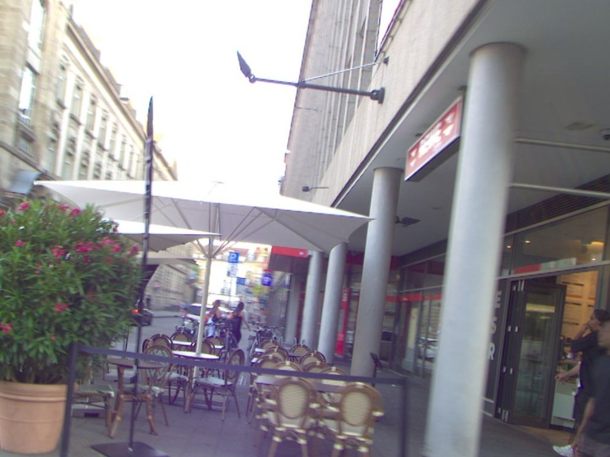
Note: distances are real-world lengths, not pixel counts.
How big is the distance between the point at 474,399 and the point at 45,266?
3.66 metres

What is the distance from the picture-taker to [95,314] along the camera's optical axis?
15.2ft

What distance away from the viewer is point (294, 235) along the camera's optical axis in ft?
34.0

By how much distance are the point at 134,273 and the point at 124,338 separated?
29.8 inches

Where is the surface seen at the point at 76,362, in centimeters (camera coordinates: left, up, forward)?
(181, -102, 443)

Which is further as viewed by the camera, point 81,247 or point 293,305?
point 293,305

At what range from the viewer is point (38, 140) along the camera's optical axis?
1292 inches

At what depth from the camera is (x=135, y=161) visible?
58635mm

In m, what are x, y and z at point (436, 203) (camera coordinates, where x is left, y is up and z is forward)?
(-2.49, 0.42, 12.06)

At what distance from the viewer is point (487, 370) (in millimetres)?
5169

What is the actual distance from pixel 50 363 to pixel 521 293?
30.6ft

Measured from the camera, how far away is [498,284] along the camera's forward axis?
17.2ft

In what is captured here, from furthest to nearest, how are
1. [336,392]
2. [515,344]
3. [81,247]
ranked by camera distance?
[515,344]
[336,392]
[81,247]

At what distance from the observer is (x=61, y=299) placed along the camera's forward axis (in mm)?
4396

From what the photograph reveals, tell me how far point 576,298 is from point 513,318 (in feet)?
11.6

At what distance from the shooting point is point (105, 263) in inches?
181

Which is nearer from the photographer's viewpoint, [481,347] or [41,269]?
[41,269]

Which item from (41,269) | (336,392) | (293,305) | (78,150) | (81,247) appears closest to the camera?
(41,269)

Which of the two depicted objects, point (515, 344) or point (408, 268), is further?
point (408, 268)

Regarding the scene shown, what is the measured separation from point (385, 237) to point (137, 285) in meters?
5.27

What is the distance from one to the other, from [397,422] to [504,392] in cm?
343

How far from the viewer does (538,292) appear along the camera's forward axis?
553 inches

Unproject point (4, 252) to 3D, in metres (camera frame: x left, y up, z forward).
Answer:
(2.44, -0.18, 4.53)
